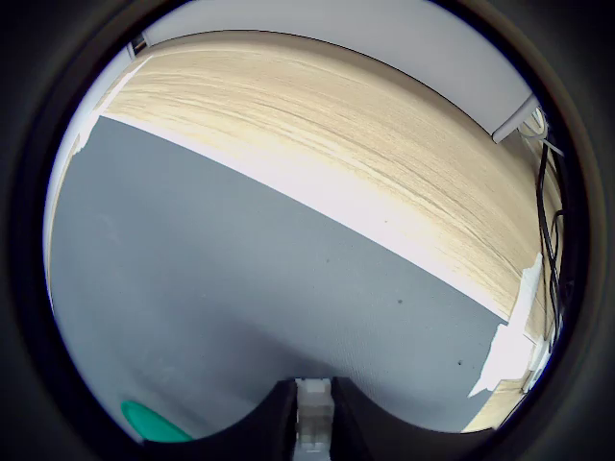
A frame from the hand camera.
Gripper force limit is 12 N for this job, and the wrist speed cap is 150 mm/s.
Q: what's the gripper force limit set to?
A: The gripper force limit is 12 N.
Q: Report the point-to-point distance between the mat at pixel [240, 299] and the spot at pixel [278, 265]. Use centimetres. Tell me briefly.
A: Somewhere around 1.8 centimeters.
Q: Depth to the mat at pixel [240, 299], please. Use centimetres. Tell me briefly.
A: Roughly 9.2 centimeters from the viewpoint.
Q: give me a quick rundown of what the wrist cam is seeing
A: The fisheye view looks down on a plain, mostly empty grey sheet taped over a light wood-grain surface. There are dark cables along the right side, a white panel or edge across the top, and part of a green object poking in at the lower left. The tip of the gripper shows at the bottom centre.
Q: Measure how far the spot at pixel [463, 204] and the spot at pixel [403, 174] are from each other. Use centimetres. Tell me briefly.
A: About 3.2 centimeters.
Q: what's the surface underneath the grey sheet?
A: Light wood-grain tabletop
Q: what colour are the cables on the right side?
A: The cables running down the right side are mostly black.
